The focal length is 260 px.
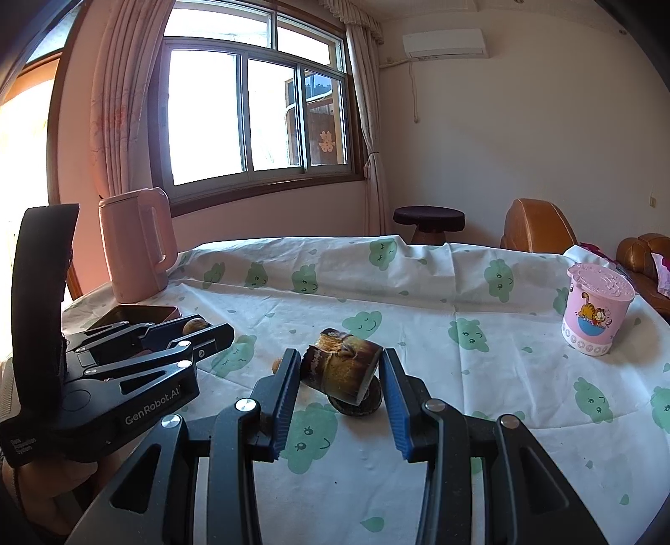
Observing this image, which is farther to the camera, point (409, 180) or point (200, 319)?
point (409, 180)

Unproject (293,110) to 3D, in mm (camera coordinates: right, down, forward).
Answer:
(-313, -1224, 1649)

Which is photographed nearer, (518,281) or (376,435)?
(376,435)

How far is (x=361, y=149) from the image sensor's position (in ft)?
7.16

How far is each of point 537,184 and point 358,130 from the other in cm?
169.2

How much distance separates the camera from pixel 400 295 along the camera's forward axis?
1.107 feet

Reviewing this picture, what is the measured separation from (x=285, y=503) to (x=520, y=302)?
34.7cm

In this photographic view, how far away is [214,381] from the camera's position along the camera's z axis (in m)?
0.22

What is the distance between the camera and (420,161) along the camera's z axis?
2196 mm

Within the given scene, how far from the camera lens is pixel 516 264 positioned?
0.30 meters

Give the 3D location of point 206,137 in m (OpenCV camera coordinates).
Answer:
(-0.723, -0.769, 1.179)

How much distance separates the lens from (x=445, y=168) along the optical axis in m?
2.10

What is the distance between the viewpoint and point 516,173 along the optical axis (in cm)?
173.1

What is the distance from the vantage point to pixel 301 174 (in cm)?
179.9

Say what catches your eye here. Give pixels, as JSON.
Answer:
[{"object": "cartoon cup", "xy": [597, 313]}]

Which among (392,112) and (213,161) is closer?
(213,161)

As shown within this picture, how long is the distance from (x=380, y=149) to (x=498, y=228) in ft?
4.42

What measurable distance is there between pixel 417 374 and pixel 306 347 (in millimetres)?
119
